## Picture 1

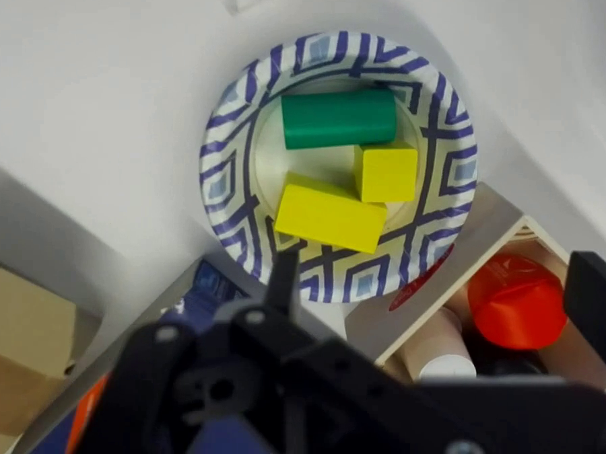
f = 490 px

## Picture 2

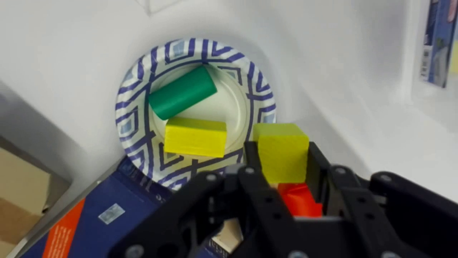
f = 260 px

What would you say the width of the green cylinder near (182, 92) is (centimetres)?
A gripper closing on the green cylinder near (182, 92) needs an opening of about 2.9 cm.

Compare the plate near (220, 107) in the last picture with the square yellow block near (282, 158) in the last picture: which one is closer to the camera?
Of the plate near (220, 107) in the last picture and the square yellow block near (282, 158) in the last picture, the camera is closer to the square yellow block.

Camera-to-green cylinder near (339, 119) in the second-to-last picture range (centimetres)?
From where the picture was taken, the green cylinder near (339, 119) in the second-to-last picture is about 26.2 cm away.

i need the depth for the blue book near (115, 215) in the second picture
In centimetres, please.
The camera depth at the blue book near (115, 215) in the second picture is 25.4 cm.

